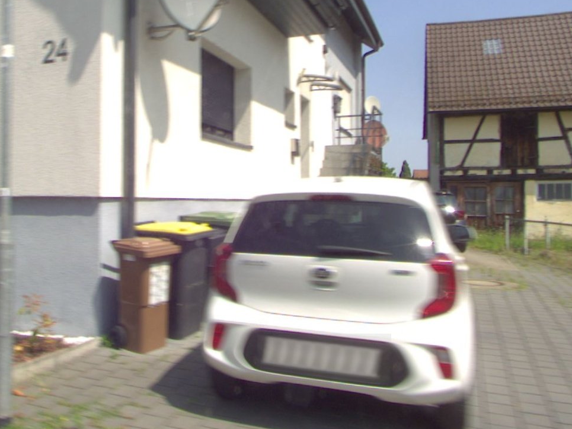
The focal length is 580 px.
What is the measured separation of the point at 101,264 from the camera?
5.10 meters

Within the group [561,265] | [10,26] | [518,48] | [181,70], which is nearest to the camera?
[10,26]

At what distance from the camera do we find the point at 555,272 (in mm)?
11869

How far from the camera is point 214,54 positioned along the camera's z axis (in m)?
8.02

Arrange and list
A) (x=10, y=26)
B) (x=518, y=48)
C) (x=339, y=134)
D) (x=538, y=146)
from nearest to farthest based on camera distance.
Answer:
(x=10, y=26) → (x=339, y=134) → (x=538, y=146) → (x=518, y=48)

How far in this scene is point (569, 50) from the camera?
23646mm

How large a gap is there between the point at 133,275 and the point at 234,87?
481cm

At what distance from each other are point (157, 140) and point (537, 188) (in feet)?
61.3

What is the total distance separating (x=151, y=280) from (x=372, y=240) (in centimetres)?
197

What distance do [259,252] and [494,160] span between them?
20111 mm

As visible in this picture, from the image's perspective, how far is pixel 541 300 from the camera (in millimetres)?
8402

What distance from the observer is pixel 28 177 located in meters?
5.27

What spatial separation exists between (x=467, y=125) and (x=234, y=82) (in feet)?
49.6

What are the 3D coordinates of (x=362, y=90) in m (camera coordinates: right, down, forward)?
(2.37, -3.82, 19.32)

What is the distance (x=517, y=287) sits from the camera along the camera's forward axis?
357 inches

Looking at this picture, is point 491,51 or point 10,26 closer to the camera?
point 10,26

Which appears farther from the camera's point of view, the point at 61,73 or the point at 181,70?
the point at 181,70

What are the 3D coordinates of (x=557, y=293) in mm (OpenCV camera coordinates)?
(3650, 1031, 8891)

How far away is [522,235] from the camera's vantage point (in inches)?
725

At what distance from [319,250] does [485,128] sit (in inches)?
792

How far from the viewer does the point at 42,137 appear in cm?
524

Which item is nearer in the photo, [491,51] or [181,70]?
[181,70]

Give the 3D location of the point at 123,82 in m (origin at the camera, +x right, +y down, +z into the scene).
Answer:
(-1.54, -1.21, 5.34)
